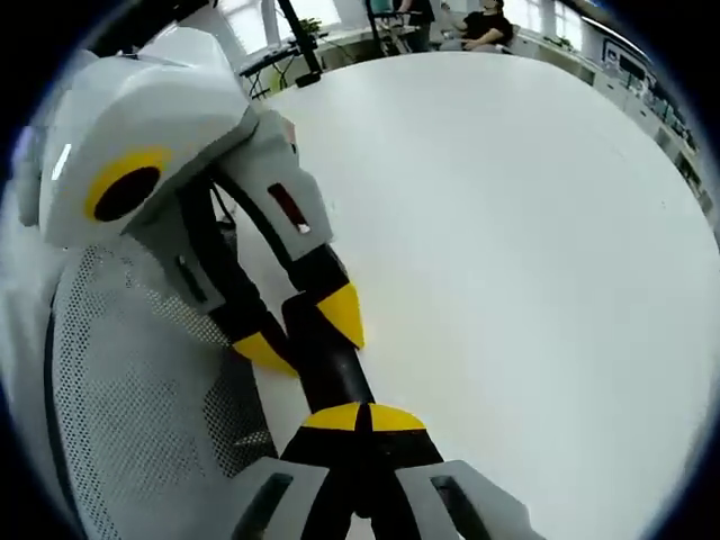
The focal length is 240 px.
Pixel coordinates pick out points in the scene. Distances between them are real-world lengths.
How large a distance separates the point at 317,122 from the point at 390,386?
1.160 feet

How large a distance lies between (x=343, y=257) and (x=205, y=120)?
14.3 centimetres

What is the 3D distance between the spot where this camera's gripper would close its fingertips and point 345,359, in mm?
29

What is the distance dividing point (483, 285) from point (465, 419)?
0.295ft

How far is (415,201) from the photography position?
7.41 inches

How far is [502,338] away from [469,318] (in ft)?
0.087

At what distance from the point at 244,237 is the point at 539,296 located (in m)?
0.266

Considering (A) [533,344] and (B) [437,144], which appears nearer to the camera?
(A) [533,344]

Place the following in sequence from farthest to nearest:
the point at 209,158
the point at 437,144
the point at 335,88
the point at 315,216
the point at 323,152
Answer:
1. the point at 335,88
2. the point at 323,152
3. the point at 437,144
4. the point at 315,216
5. the point at 209,158

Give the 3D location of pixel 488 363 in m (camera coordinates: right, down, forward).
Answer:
(0.080, 0.048, 0.130)

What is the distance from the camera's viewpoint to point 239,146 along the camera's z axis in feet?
0.241

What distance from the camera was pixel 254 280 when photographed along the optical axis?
0.193 m

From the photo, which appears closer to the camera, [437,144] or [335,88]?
[437,144]

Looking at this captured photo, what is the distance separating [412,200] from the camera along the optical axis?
7.47 inches

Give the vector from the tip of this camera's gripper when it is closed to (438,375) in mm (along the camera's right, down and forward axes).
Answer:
(36, -1, 8)

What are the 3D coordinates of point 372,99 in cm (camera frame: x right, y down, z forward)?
(1.8, -29.8, 28.9)

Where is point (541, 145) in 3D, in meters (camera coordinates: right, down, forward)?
(0.220, -0.174, 0.188)

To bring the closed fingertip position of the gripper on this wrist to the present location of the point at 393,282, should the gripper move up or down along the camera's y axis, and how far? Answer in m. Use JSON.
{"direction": "up", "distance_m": 0.059}

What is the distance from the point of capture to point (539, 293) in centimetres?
13.7

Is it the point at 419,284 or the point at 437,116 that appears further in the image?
the point at 437,116

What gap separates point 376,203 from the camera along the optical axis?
19.7 centimetres

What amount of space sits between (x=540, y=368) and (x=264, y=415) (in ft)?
0.647

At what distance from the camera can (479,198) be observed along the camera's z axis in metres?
0.176

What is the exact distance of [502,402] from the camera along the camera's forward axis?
11.8cm

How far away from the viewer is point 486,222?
0.167m

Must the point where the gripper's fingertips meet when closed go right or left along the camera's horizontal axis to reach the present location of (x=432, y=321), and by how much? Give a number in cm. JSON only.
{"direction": "right", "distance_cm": 3.5}

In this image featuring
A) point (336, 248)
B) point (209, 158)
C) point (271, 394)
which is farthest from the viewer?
point (336, 248)
